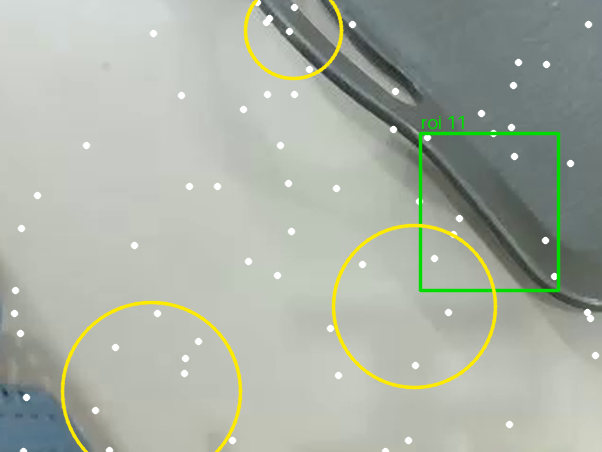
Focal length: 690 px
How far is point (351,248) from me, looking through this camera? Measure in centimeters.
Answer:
25.1cm.
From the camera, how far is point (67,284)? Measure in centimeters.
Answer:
26.7cm.
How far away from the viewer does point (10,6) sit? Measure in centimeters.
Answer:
30.2cm.
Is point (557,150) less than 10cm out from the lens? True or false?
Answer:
False.
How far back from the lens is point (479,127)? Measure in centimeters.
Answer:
24.9cm.
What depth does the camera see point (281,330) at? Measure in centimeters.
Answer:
25.0cm.
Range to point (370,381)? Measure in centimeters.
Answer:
24.1cm.
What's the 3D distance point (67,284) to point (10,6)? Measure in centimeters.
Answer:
14.3cm.
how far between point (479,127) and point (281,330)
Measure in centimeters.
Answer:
10.5cm.
